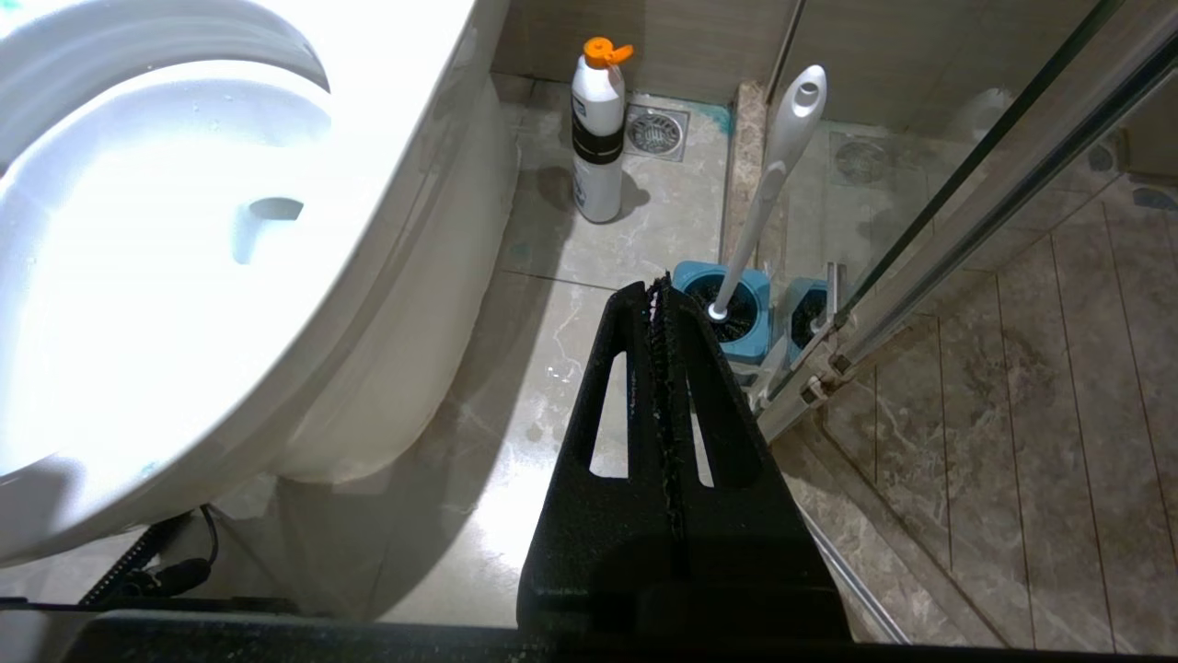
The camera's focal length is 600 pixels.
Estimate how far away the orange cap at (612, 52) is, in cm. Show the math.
Real size ~ 5.5 cm
Edge pixels: (583, 52), (632, 52)
Size in pixels = 632 - 583 = 49 px
Depth = focal length * real size / size in pixels = 600 * 5.5 / 49 = 67.3 cm
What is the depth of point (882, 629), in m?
0.601
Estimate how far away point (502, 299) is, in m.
0.811
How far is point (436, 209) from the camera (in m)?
0.489
